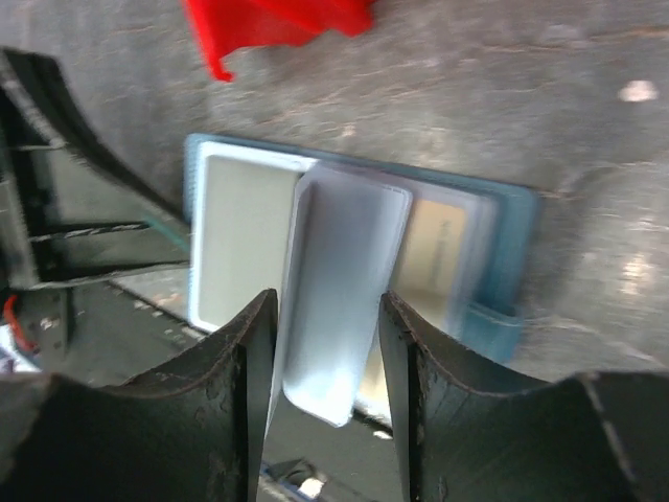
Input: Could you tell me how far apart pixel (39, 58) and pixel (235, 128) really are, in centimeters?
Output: around 8.8 cm
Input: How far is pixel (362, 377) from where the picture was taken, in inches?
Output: around 7.0 in
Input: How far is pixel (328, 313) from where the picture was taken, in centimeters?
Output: around 17.3 cm
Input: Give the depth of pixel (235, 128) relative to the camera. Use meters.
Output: around 0.203 m
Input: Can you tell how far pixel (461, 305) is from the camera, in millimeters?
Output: around 153 mm
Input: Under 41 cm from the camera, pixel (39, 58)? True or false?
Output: true
